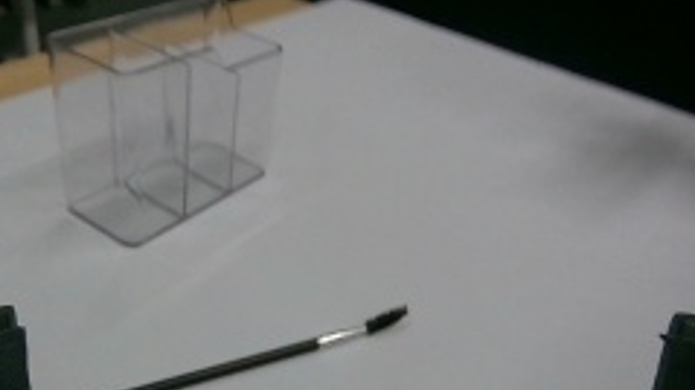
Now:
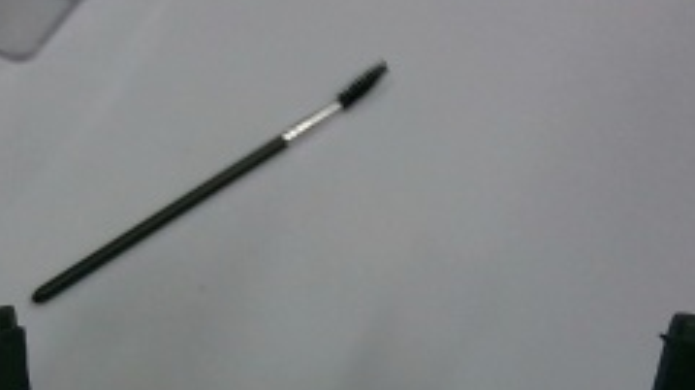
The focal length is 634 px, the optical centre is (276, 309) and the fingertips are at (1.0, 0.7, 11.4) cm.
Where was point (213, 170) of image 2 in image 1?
[255, 350]
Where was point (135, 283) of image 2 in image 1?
out of view
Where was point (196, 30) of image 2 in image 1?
[267, 256]
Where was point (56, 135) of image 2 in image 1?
[140, 300]
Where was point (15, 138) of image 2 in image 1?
[108, 296]
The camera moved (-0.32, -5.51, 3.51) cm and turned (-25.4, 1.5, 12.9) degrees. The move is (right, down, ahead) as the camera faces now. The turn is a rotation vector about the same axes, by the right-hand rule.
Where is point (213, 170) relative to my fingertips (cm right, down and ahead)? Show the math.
In image 1: (255, 350)
Lens distortion: small
Corrected for the turn = (255, 350) rotated by (25.4, -1.5, -12.9) degrees = (213, 65)
Parallax in y = 65 − 170 = -105 px
Pixels from centre = 65 − 309 = -244 px
Depth = (focal length × move down − pixels from centre × move ahead) / parallax = (634 × (-5.51) − (-244) × 3.51) / (-105) = (-3493.34 − (-856.44)) / (-105) = -2636.9 / (-105) = 25.1 cm
Right of the camera = (x − centre x) × depth / focal length = (213 − 276) × 25.1 / 634 = -2.5 cm
Down from the camera = (y − centre y) × depth / focal length = (170 − 309) × 25.1 / 634 = -5.5 cm
From the fingertips = (right, down, depth) − fingertips = (-2.5, -5.5, 25.1) − (1.0, 0.7, 11.4) = (-3.5, -6.2, 13.7) cm
Between the fingers? no
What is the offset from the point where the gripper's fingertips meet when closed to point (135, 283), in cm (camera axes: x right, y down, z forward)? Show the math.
In image 1: out of view, so can't triangulate
Estimated depth ≈ 23.4 cm
Right of the camera = (x − centre x) × depth / focal length = (135 − 276) × 23.4 / 634 = -5.2 cm
Down from the camera = (y − centre y) × depth / focal length = (283 − 309) × 23.4 / 634 = -1.0 cm
From the fingertips = (right, down, depth) − fingertips = (-5.2, -1.0, 23.4) − (1.0, 0.7, 11.4) = (-6.2, -1.7, 12.0) cm
Between the fingers? no
